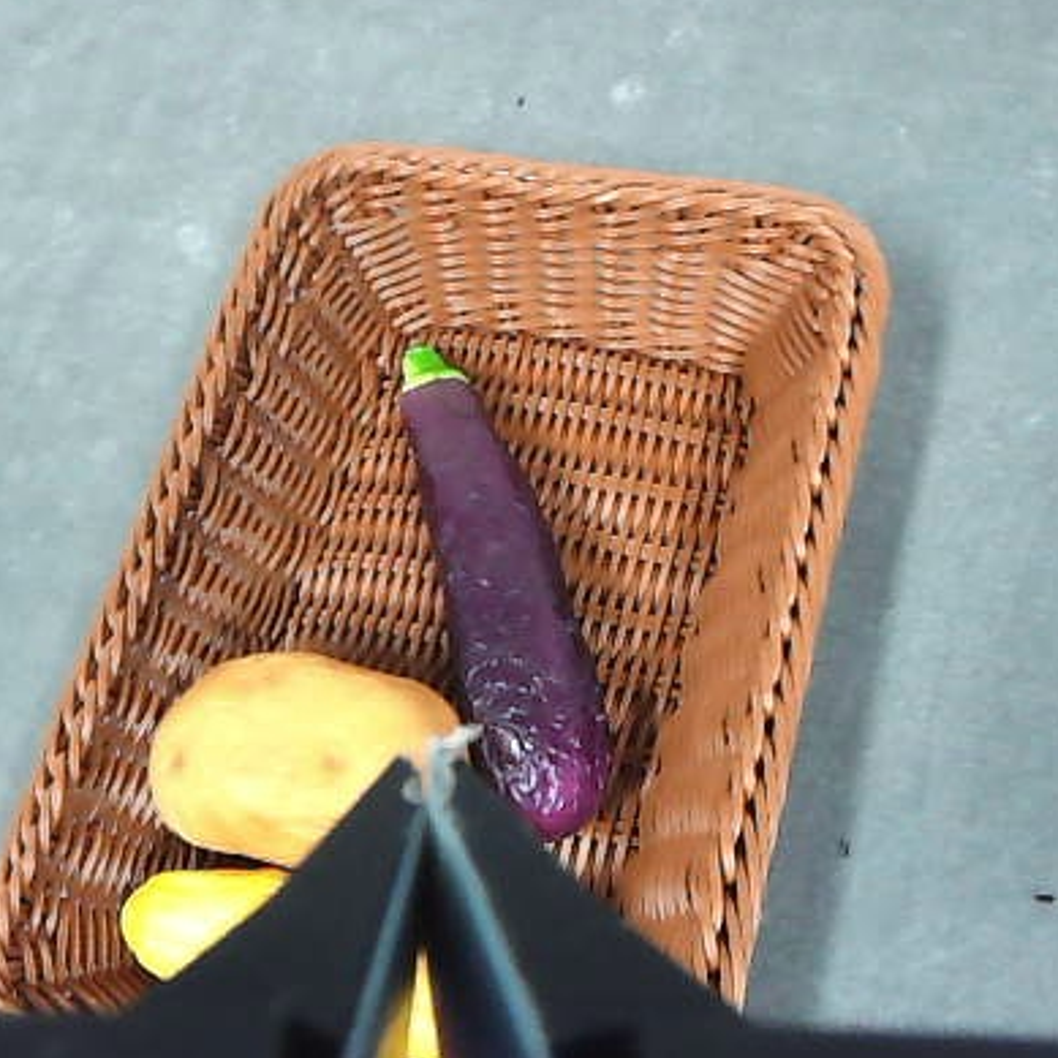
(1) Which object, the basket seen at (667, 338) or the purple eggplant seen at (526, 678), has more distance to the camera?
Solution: the basket
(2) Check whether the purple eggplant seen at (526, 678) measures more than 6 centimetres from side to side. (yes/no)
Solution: no
